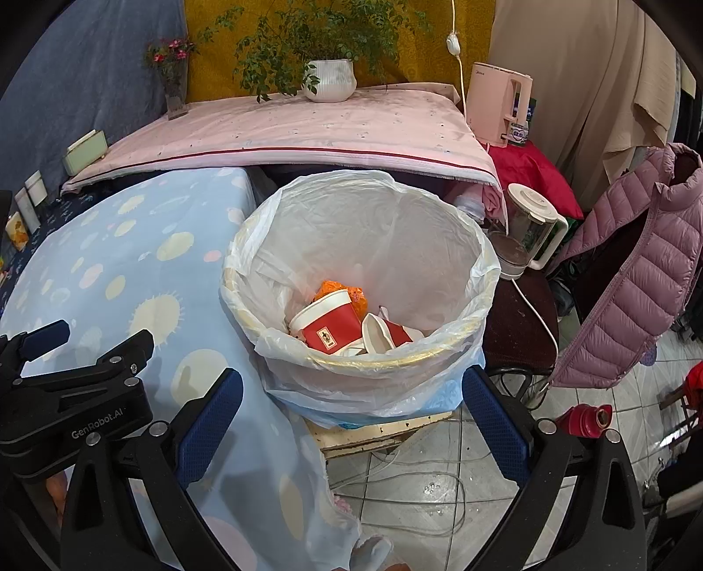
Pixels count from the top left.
[request] From where the camera is, is the white plastic bag near 364,374 the more distant one compared to the potted plant near 330,79?
[reply] no
[request] hey which is further back, the tiled floor near 418,496 or the pink-covered bench near 308,126
Tell me briefly.
[reply] The tiled floor is the farther one.
[request] Camera-wise, the red paper cup near 327,322 or the blender jug near 527,227, which is closer? Tell me briefly.
[reply] The red paper cup.
[request] Depth check: is pixel 522,153 in front of pixel 489,361 from the camera's point of view?
[reply] no
